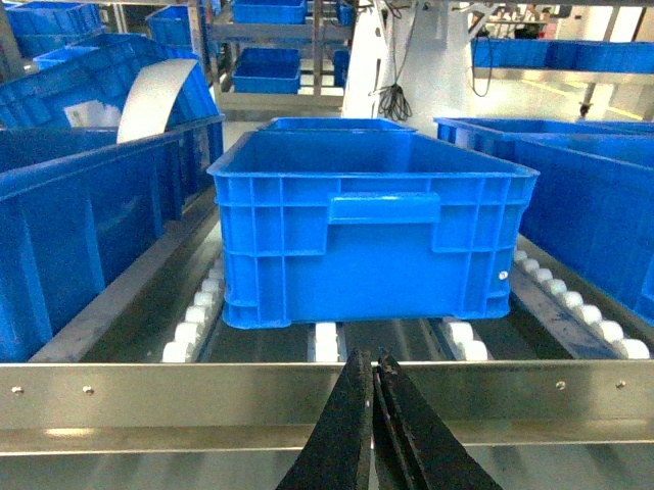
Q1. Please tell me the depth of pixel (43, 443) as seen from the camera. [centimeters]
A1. 36.8

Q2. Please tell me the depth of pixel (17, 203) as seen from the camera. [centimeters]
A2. 33.4

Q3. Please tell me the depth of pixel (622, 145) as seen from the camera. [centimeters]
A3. 77.8

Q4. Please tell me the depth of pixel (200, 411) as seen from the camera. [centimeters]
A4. 36.1

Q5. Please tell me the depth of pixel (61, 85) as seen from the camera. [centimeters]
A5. 74.8

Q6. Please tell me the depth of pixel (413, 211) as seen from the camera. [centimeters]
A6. 37.8

